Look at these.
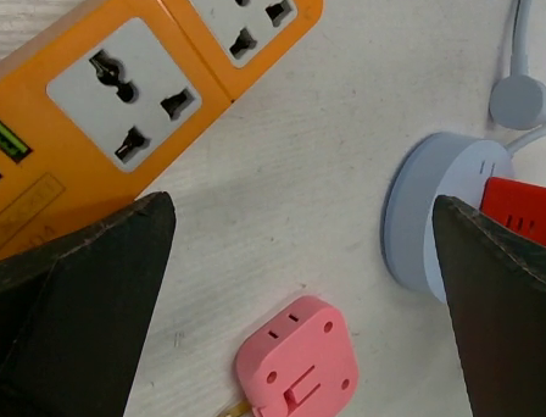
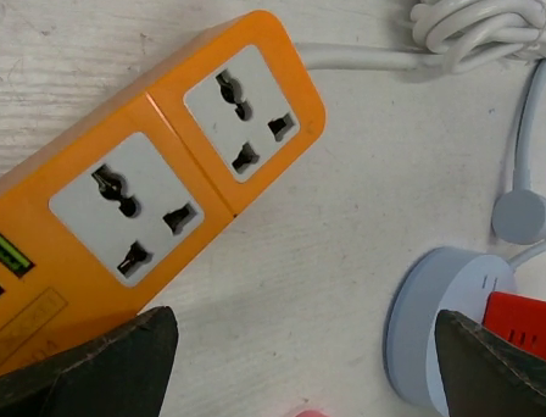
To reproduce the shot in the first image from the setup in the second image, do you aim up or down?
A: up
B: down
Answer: B
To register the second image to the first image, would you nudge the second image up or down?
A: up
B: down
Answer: A
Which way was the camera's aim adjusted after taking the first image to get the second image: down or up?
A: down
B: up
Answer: B
